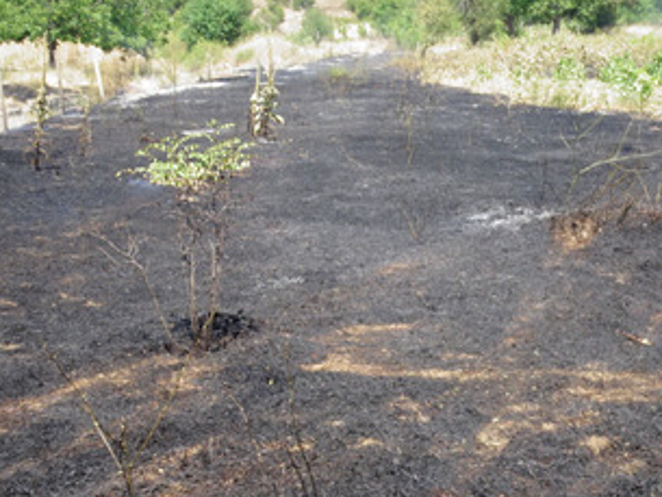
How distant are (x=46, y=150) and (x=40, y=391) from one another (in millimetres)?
8978

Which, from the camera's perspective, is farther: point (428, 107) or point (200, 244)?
point (428, 107)

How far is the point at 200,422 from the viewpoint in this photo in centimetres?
468

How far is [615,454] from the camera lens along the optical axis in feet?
13.3

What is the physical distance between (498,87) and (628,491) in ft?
65.0

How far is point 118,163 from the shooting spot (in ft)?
42.4

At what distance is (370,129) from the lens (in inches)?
621

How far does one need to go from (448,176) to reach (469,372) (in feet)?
21.4

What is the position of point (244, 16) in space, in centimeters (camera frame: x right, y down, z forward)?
(-391, -1071, 4341)

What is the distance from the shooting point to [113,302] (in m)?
6.81

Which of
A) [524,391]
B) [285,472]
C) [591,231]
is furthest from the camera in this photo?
[591,231]

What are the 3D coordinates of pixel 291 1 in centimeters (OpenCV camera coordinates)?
(-219, -1457, 5518)

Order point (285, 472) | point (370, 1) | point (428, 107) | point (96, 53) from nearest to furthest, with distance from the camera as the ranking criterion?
point (285, 472), point (428, 107), point (96, 53), point (370, 1)

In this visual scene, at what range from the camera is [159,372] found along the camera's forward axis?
212 inches

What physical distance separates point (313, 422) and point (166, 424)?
0.74m

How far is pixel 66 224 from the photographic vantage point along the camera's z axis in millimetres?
9401

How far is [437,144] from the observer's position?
1406cm

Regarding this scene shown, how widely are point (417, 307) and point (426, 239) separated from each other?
2.06 metres

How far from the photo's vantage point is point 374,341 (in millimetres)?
5790

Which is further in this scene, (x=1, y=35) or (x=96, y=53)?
(x=96, y=53)

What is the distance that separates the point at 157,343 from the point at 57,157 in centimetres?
814

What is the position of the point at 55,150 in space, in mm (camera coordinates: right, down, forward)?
(-3977, -1411, 13866)
